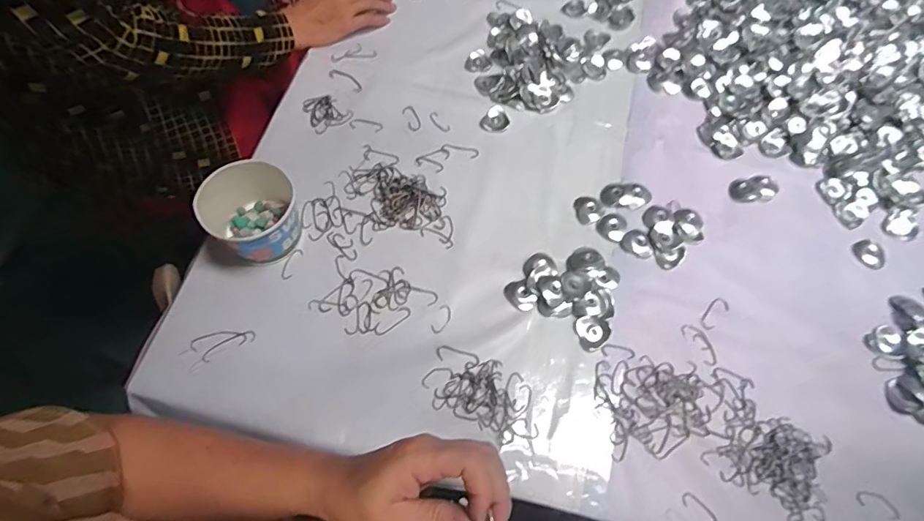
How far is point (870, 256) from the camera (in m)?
0.581
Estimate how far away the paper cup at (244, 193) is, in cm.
51.5
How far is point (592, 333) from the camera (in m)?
0.513
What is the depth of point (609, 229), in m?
0.572
